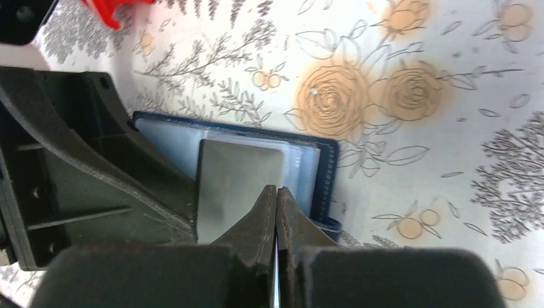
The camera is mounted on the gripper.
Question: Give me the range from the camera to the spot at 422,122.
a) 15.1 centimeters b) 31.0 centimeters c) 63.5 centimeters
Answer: a

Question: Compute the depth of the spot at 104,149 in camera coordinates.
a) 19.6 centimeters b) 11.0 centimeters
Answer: a

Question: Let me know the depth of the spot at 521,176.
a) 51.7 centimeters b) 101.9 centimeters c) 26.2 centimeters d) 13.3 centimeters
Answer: d

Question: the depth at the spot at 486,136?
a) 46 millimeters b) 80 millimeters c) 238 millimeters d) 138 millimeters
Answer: d

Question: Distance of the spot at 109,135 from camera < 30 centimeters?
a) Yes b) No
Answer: a

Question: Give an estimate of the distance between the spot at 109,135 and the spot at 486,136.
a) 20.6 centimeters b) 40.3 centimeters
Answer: a

